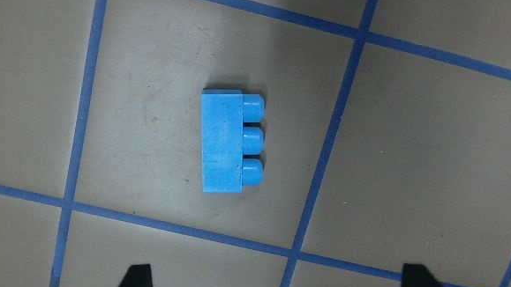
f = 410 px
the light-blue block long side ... 9.6 centimeters.
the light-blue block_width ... 5.6 centimeters.
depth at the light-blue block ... 36.5 centimeters.
